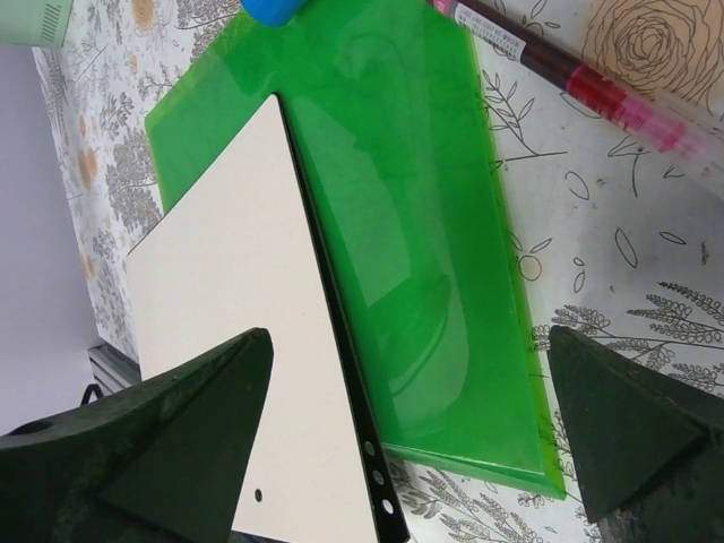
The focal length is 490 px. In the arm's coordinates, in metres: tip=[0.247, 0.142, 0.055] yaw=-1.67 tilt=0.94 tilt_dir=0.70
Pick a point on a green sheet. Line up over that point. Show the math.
Green sheet: pixel (369, 68)
Spot straight below the gripper: (503, 299)
Gap right in the image ~ -0.072 m
Gap up in the image ~ 0.087 m
Image right, in the arm's axes = (cos(yaw), sin(yaw)) = (cos(-1.67), sin(-1.67)) = (-0.099, -0.995)
Image up, in the arm's axes = (-sin(yaw), cos(yaw)) = (0.995, -0.099)
Move = gap right * image right + gap up * image up = -0.072 * (-0.099, -0.995) + 0.087 * (0.995, -0.099) = (0.094, 0.063) m
Target = tip + move = (0.247, 0.142) + (0.094, 0.063) = (0.341, 0.205) m
Length of the move = sqrt(0.094**2 + 0.063**2) = 0.113 m
Lined up before moving (within 0.02 m)? 0.113 >= 0.02, so no
